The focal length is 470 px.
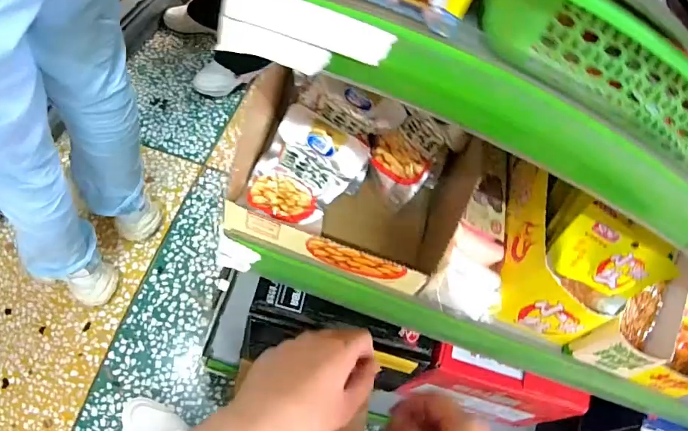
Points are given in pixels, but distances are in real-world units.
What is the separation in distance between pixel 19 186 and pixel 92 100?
152 millimetres

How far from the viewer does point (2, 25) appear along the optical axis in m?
0.32

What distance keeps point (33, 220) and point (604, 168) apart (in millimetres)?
648

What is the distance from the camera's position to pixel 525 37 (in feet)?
0.64

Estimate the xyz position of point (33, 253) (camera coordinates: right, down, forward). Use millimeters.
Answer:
(-472, 50, 595)

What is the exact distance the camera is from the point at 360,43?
0.21 meters

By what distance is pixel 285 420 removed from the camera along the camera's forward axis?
0.29 m

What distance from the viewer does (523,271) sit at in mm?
403

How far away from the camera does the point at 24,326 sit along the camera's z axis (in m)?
0.71

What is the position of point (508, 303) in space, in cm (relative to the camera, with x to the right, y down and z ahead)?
(16.1, 8.0, 42.4)

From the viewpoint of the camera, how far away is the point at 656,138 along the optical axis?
20.5 centimetres

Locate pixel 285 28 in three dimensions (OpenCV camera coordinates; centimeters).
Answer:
(-2.5, -9.0, 20.9)

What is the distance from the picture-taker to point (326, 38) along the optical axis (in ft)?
0.69

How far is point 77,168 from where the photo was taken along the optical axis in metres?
0.68

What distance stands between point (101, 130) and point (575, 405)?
2.597ft
